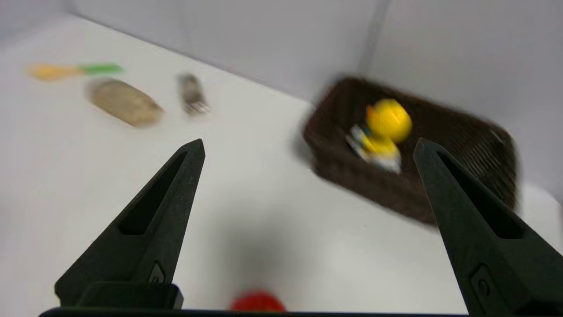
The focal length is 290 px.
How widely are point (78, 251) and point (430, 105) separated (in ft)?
1.931

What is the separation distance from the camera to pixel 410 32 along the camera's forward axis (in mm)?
442

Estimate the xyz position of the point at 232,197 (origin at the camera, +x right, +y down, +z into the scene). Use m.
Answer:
(-0.085, 0.058, 0.473)

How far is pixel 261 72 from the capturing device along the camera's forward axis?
0.629 metres

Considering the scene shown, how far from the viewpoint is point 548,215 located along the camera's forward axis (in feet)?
1.644

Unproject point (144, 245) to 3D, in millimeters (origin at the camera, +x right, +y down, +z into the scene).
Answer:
(-37, 22, 76)

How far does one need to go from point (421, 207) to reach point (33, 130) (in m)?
0.687

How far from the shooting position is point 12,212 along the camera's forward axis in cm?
42.1

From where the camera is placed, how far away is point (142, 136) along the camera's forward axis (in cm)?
53.7

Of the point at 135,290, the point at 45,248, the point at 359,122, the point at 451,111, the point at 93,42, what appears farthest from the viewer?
the point at 93,42

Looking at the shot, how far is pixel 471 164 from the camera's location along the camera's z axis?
1.627 feet

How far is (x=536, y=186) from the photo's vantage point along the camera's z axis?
1.763 ft

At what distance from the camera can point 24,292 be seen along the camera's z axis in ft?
1.180

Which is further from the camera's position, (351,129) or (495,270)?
(351,129)

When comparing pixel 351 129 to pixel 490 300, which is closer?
pixel 490 300

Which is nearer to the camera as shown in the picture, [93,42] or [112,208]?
[112,208]

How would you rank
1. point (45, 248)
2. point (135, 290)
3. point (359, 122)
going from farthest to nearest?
1. point (359, 122)
2. point (45, 248)
3. point (135, 290)

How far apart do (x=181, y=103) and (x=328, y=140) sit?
315 mm

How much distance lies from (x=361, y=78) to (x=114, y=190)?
0.463m

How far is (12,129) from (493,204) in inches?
28.01

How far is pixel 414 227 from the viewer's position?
0.466 m

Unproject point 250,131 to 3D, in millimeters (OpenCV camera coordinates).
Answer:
(-65, -61, 569)

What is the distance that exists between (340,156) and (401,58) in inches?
8.41
